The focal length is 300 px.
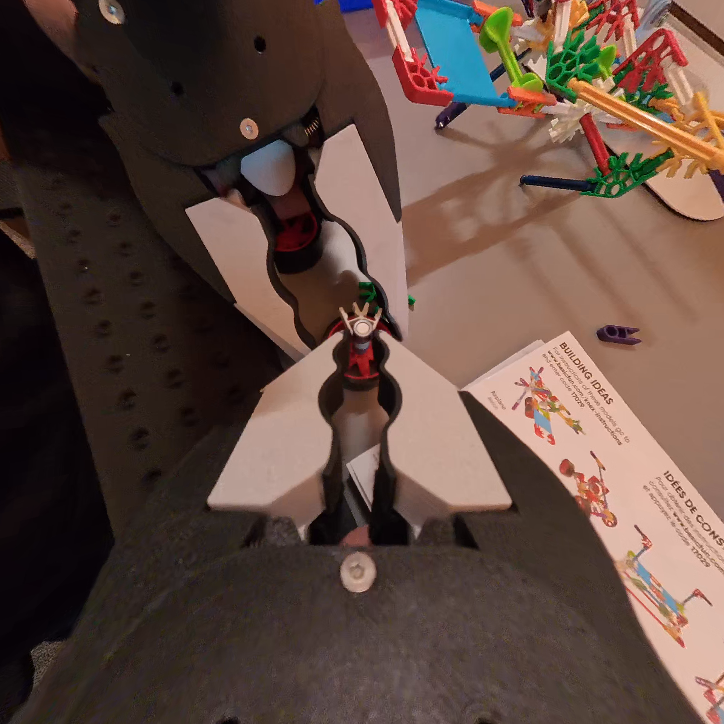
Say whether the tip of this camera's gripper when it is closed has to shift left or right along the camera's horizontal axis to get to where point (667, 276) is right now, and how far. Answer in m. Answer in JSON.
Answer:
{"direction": "right", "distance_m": 0.214}

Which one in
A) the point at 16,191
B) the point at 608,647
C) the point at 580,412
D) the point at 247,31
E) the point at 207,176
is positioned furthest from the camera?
the point at 16,191

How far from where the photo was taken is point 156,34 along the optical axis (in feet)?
0.305

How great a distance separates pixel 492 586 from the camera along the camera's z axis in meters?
0.048

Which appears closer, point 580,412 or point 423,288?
point 580,412

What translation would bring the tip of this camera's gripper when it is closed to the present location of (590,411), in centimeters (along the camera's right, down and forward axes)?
(12.2, 4.2, 1.1)

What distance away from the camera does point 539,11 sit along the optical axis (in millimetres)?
182

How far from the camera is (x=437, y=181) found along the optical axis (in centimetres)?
23.0

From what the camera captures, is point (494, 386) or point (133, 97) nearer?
point (133, 97)

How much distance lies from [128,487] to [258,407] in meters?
0.105

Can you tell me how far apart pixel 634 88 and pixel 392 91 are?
0.559 feet

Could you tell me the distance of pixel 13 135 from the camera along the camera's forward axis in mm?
198

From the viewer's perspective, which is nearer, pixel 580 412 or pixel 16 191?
pixel 580 412

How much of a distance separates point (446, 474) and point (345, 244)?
0.585 feet

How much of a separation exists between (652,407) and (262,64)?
10.18 inches

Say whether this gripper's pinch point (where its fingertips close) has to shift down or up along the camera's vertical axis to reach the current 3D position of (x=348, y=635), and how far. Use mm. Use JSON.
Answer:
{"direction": "down", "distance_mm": 53}

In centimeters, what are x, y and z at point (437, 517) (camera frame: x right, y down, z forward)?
(1.6, 3.3, 6.5)

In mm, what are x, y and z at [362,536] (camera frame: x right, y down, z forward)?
(0, 84, 146)

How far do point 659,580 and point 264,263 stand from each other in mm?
229

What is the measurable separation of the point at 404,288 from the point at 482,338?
0.070 metres

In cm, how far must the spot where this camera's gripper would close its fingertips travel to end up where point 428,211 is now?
12.6

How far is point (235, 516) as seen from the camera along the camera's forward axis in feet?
0.200

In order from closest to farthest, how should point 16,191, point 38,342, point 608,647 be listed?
point 608,647 → point 38,342 → point 16,191

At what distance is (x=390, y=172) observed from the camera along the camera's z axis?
126 millimetres

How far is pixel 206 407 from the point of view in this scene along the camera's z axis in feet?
0.499

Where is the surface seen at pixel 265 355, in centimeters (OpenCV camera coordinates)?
(-5.4, -0.4, 16.8)

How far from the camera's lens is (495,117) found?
253 mm
